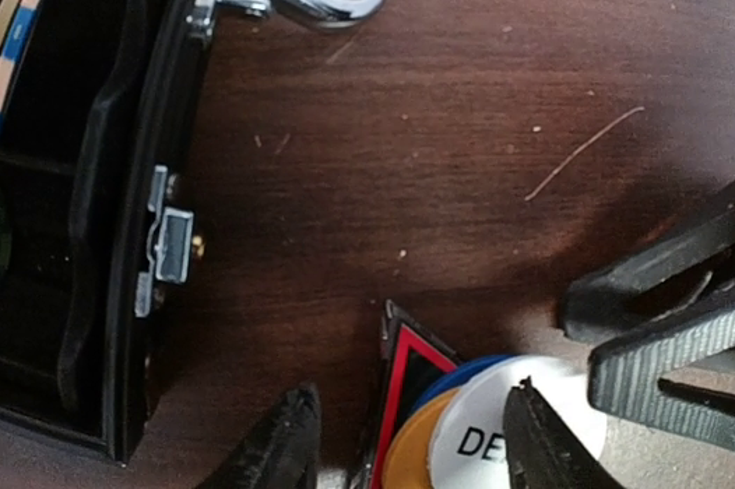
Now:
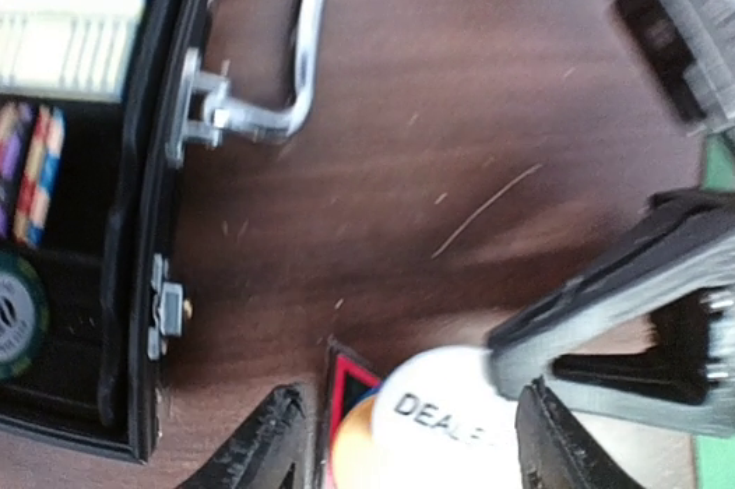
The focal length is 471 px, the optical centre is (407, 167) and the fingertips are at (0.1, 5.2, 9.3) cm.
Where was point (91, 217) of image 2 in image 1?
[76, 109]
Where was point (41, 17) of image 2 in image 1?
out of view
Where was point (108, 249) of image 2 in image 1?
[87, 147]
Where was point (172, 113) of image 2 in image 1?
out of view
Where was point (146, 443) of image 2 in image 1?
[122, 440]
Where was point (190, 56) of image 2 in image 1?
out of view
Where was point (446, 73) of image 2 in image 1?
out of view
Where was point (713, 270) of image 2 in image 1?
out of view
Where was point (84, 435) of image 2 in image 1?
[41, 419]
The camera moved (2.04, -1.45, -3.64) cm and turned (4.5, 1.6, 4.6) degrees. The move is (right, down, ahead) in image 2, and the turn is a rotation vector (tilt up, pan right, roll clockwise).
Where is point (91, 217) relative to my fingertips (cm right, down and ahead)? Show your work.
Same point in image 1: (76, 109)
Lens distortion: too large to triangulate
Depth ≈ 12.3 cm
Right of the camera ≈ -9.8 cm
Down from the camera ≈ 1.5 cm
From the fingertips = (right, down, depth) - fingertips = (-9.8, 1.5, 12.3) - (0.1, 5.2, 9.3) = (-9.9, -3.7, 3.0) cm
Between the fingers? no
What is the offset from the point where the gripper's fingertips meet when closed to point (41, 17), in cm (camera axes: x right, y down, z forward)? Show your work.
Same point in image 1: out of view, so can't triangulate
Depth ≈ 11.6 cm
Right of the camera ≈ -11.9 cm
Down from the camera ≈ -4.9 cm
From the fingertips = (right, down, depth) - fingertips = (-11.9, -4.9, 11.6) - (0.1, 5.2, 9.3) = (-12.0, -10.1, 2.3) cm
Between the fingers? no
